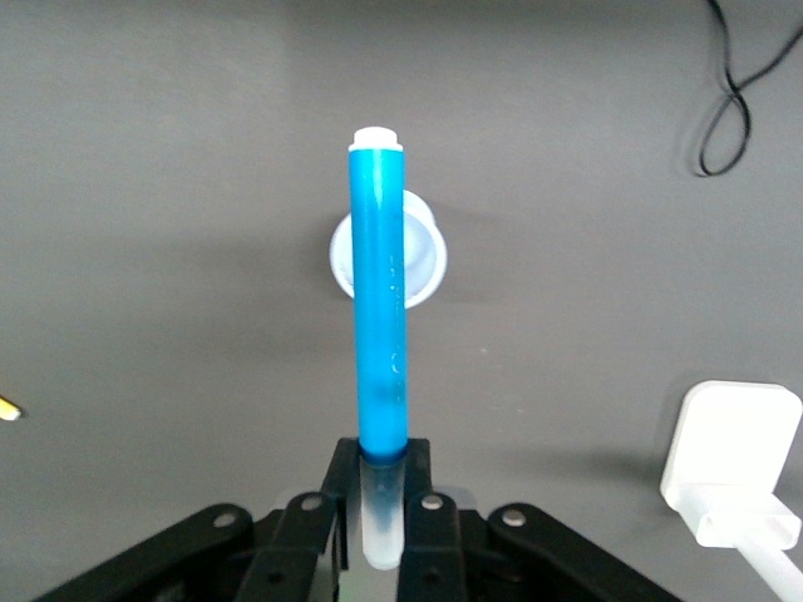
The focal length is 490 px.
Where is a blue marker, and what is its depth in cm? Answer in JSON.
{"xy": [374, 153], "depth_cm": 12.9}
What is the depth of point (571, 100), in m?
0.441
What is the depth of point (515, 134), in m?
0.452
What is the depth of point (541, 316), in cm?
51.1
